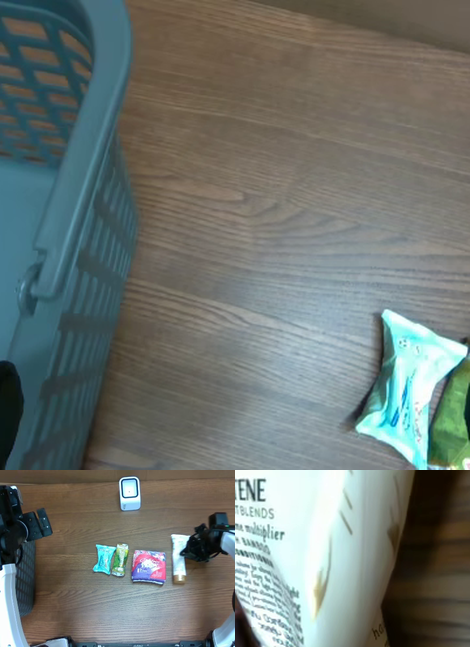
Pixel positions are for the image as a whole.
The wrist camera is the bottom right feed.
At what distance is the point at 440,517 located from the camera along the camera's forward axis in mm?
105

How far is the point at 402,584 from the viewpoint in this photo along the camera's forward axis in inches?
4.66

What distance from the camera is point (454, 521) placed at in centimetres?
10.3

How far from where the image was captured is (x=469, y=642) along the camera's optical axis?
116 mm

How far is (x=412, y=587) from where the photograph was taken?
0.117 metres

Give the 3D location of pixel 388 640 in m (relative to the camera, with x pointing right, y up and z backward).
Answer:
(0.012, -0.028, -0.129)

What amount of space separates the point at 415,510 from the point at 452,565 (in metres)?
0.018

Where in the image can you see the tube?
(302, 498)

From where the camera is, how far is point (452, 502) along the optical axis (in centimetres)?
10.1

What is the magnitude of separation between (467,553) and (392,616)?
33mm

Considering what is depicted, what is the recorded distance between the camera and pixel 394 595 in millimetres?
122

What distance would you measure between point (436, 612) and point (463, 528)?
0.093 feet

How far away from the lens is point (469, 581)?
108 mm

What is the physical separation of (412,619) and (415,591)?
0.035 feet

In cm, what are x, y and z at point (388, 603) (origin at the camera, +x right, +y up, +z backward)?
(1.1, -1.4, -12.4)
